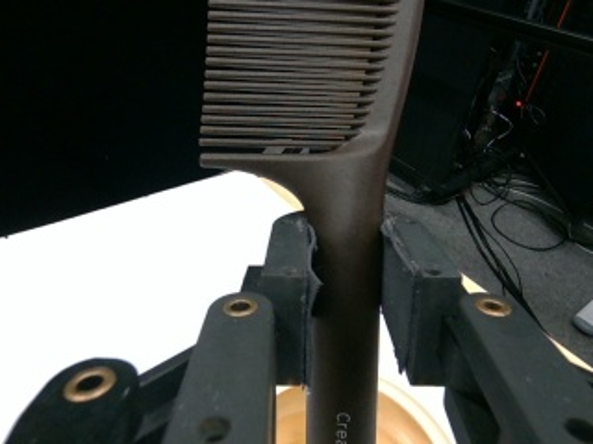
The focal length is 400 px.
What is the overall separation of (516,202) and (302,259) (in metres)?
1.800

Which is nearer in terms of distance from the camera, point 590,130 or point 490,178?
point 590,130

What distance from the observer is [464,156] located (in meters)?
1.602

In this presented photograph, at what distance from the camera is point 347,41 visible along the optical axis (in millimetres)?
90

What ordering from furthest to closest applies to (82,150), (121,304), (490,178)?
(490,178), (82,150), (121,304)

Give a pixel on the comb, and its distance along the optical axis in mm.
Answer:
(317, 84), 92 mm

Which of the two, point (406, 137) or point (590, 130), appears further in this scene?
point (406, 137)

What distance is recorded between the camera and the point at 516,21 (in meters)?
0.821

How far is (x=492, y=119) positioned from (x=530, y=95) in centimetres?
17.1

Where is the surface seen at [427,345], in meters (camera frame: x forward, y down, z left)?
(0.076, 0.023, -0.025)

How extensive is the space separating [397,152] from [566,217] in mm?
663

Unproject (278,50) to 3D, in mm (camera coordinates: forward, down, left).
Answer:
(91, -39, 4)

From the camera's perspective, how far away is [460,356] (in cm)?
6.8

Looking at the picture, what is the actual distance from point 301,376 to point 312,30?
74 millimetres

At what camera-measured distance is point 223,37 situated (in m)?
0.092

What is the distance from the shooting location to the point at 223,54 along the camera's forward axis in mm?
93

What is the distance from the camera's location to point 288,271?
75 mm

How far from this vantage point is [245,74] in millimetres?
93
